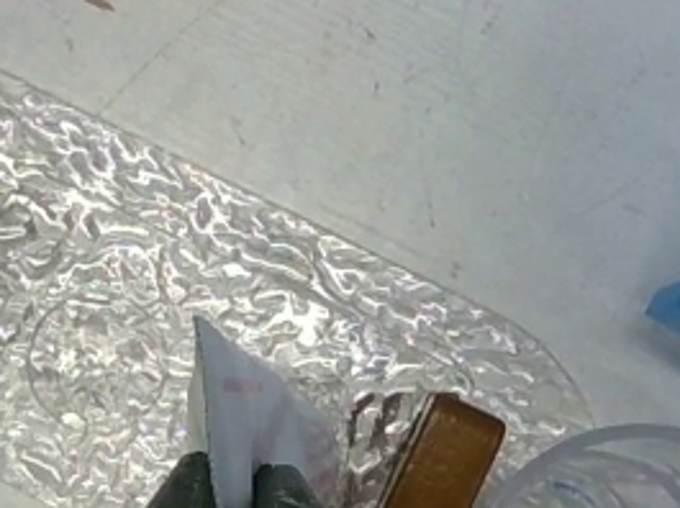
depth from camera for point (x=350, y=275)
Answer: It's 12.8 inches away.
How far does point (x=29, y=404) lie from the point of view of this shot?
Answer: Around 12.3 inches.
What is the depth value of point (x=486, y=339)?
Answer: About 12.7 inches from the camera.
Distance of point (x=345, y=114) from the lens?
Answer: It's roughly 13.1 inches from the lens.
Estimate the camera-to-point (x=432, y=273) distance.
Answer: I'd estimate 12.9 inches.
